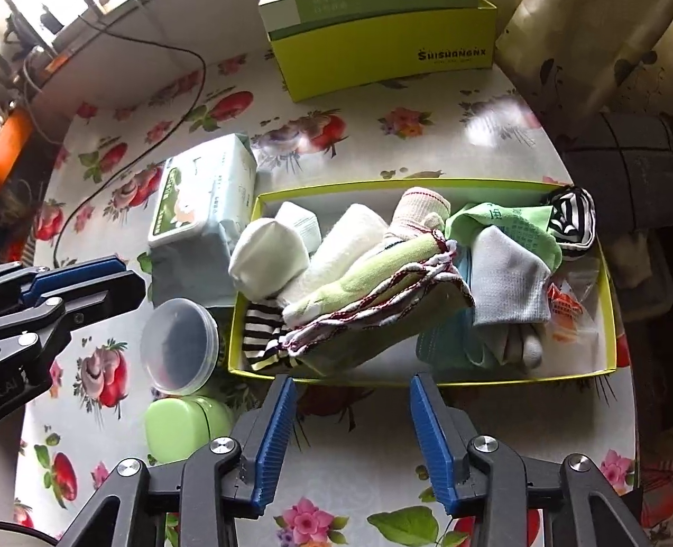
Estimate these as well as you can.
Prompt: Is it point (470, 183) or point (580, 116) that's farther from the camera? Answer in a sentence.
Response: Of the pair point (470, 183) and point (580, 116), the one farther out is point (580, 116).

Prompt: How far does point (377, 138) lie from the point of view of this shot? Round it. Answer in a sentence.
Response: Point (377, 138) is at a depth of 32 cm.

Prompt: Along the camera's depth axis, how much farther is point (164, 200) than point (170, 355)? Round it. Answer in a sentence.
Response: The camera's distance to point (164, 200) is greater than its distance to point (170, 355) by 5 cm.

Prompt: How far away does point (285, 187) sit from the point where this was shot? Round it. Answer in a sentence.
Response: The distance between the lens and point (285, 187) is 32 cm.

Prompt: Estimate the camera's range to point (109, 91). Round it. Answer in a sentence.
Response: Relative to the camera, point (109, 91) sits at a depth of 45 cm.

Prompt: How long would a straight line from point (170, 355) to point (580, 116) be? Round it. Answer in a sentence.
Response: The real-world distance between point (170, 355) and point (580, 116) is approximately 55 cm.

